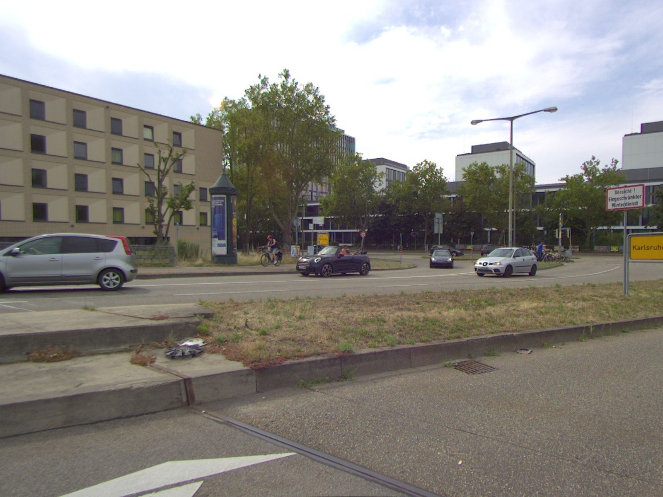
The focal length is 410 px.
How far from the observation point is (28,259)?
35.2 feet

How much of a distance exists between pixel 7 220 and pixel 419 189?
2027 inches

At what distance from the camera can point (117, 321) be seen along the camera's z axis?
517 cm

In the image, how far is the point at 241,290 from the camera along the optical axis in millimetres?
10352

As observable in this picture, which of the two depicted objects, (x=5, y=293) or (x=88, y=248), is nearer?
(x=5, y=293)

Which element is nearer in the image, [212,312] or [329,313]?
[212,312]

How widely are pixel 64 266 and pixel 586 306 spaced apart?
12.6m

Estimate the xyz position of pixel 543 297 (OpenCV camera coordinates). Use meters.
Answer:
(4.80, 1.06, 8.94)

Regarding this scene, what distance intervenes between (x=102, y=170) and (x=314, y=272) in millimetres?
31139

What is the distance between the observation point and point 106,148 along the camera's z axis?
4015 centimetres

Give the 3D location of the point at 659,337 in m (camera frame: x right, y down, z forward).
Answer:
(5.57, 1.45, 6.59)

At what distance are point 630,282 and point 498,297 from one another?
7.02 metres

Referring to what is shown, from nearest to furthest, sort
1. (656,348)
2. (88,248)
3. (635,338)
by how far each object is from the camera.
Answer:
(656,348) < (635,338) < (88,248)

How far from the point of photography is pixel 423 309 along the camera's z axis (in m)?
7.03

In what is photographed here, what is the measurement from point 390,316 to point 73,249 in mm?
9286

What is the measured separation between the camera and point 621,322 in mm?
7494

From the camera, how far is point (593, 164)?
5215cm

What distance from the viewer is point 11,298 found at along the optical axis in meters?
8.79

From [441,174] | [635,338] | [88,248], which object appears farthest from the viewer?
[441,174]

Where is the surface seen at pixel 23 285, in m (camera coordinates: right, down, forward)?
(-7.77, 0.90, 10.83)

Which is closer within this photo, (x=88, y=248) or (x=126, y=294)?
(x=126, y=294)

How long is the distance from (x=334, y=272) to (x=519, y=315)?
12.2m

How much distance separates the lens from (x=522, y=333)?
6.18m
